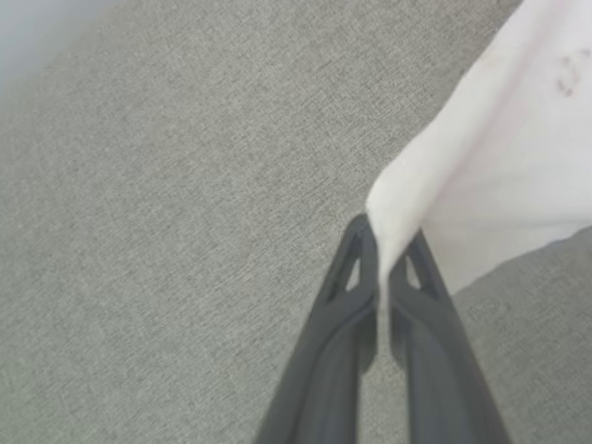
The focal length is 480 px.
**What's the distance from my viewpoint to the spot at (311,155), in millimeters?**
roughly 206 millimeters

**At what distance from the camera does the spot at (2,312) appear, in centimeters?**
roughly 27.6 centimeters

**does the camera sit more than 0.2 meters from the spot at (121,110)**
yes

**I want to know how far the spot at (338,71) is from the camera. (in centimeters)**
roughly 20.8 centimeters

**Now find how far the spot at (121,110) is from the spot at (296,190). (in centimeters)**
roughly 11.7 centimeters

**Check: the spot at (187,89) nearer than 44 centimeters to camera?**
yes

